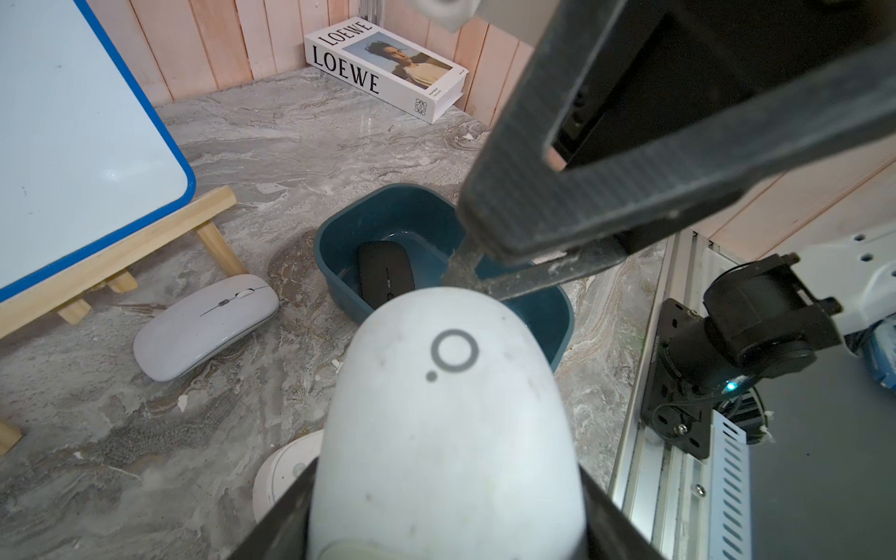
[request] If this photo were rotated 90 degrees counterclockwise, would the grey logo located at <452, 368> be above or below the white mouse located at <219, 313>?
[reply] above
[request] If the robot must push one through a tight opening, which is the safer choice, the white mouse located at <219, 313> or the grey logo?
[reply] the grey logo
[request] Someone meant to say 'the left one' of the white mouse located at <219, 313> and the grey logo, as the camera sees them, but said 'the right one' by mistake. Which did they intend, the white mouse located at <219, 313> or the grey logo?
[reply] the white mouse
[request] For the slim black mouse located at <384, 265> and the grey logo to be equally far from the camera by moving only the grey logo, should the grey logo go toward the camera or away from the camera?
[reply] away from the camera
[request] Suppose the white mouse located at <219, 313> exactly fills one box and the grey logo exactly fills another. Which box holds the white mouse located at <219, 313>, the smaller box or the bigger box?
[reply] the bigger box
